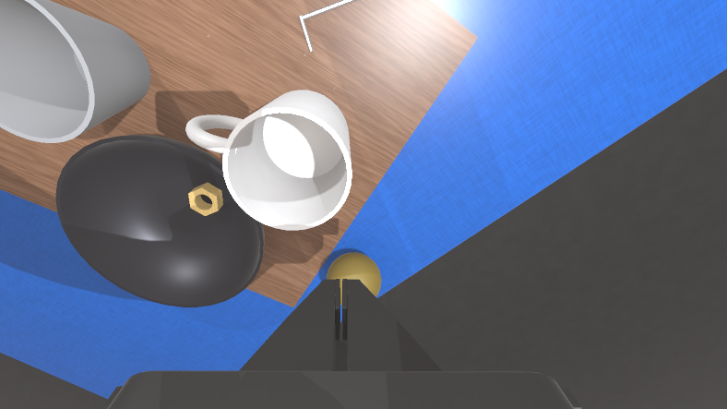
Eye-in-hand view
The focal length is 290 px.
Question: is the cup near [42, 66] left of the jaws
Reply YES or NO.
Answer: YES

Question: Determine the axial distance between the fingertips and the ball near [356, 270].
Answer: Approximately 13.4 centimetres

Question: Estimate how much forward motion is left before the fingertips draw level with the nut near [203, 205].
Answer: Approximately 16.3 centimetres

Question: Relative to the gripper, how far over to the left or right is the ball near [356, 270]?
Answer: 1.4 centimetres to the right

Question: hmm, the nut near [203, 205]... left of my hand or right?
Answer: Left

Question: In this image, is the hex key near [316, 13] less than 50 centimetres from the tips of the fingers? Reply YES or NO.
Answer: YES

